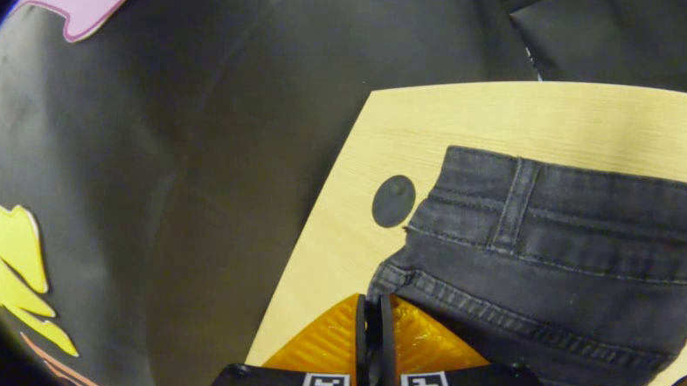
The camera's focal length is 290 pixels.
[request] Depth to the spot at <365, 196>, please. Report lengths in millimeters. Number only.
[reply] 346
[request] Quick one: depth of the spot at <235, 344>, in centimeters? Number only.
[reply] 42.9
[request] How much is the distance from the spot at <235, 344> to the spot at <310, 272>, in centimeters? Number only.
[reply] 25.1
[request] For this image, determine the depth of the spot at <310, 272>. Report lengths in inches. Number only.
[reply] 14.9
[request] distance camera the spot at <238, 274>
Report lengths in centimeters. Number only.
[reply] 40.7
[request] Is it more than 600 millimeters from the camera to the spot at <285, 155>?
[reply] No.
